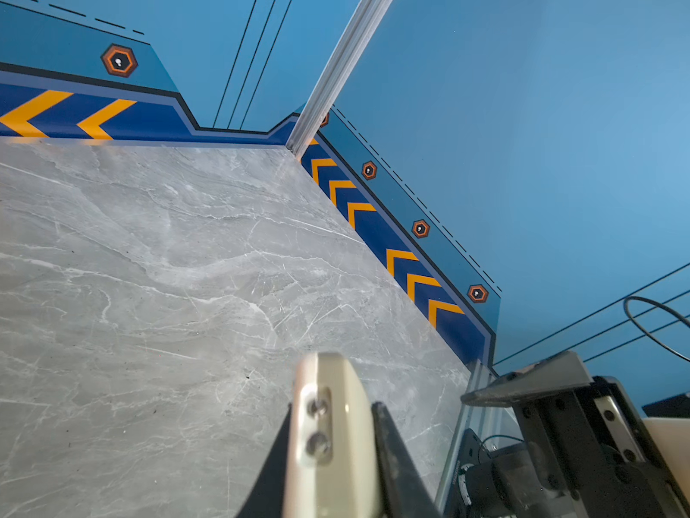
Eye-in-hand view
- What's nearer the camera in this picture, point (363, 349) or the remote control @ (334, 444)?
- the remote control @ (334, 444)
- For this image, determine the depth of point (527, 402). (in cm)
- about 22.0 centimeters
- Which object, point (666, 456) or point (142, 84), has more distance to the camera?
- point (142, 84)
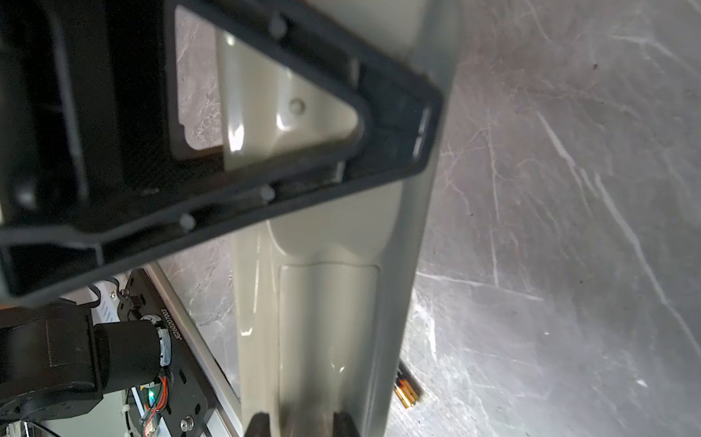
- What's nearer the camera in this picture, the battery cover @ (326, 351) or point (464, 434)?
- the battery cover @ (326, 351)
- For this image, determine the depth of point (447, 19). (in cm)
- about 6.8 centimeters
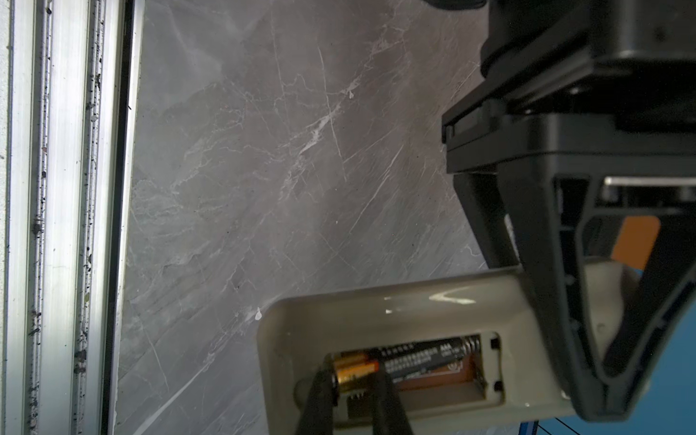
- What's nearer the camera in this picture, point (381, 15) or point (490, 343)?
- point (490, 343)
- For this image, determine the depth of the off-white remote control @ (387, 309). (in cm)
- about 10.5 centimeters
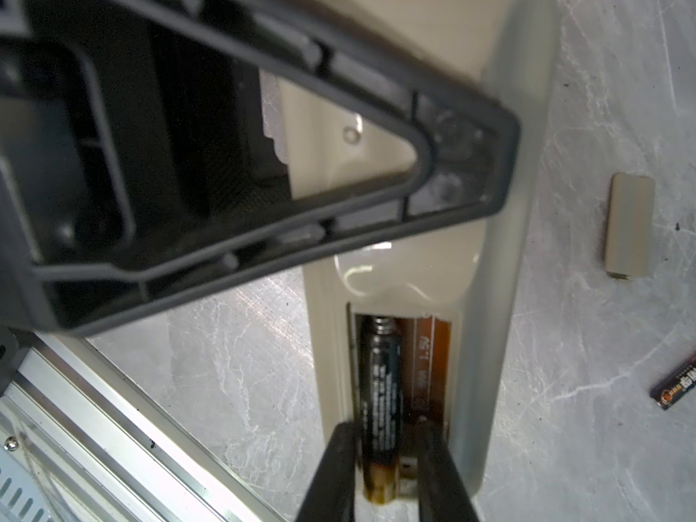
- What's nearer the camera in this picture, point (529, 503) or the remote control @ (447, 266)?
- the remote control @ (447, 266)
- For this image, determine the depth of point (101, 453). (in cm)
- about 30.0 centimeters
